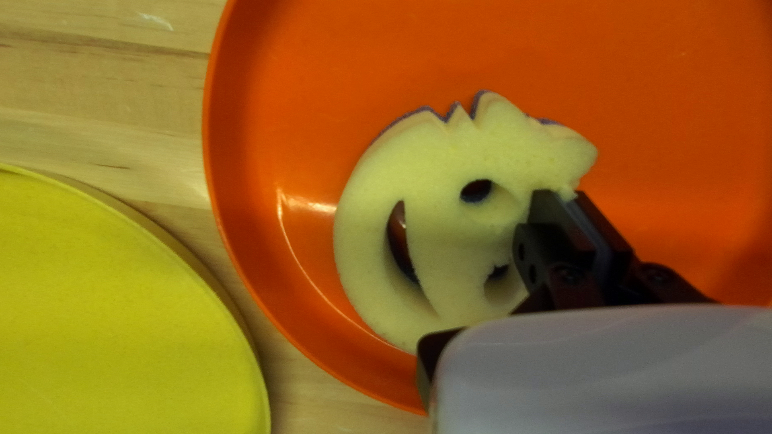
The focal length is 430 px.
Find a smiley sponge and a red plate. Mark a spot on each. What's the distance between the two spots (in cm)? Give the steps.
Smiley sponge: at (450, 241), depth ≈ 16.3 cm
Red plate: at (659, 88), depth ≈ 17.4 cm
Offset in the image plane ≈ 10.7 cm
Depth offset = 17.4 - 16.3 = 1.1 cm
Distance = sqrt(offset in the image plane^2 + depth offset^2) = sqrt(10.7^2 + 1.1^2) = 10.8 cm
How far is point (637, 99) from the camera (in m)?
0.176
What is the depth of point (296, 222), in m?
0.198
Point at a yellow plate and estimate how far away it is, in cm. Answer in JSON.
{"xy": [105, 313], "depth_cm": 22.1}
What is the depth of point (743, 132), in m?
0.179
